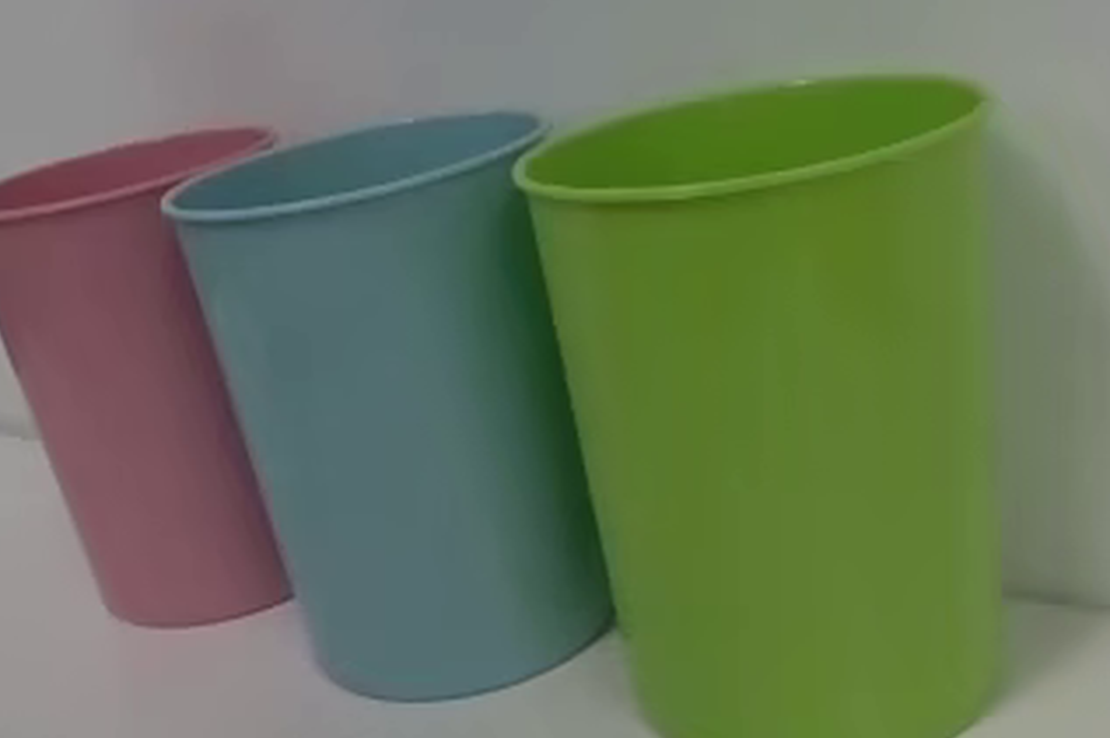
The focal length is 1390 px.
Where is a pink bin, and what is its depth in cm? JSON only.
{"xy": [99, 320], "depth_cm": 63.3}
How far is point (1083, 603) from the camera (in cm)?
57.5
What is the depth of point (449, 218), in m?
0.509
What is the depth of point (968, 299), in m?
0.448
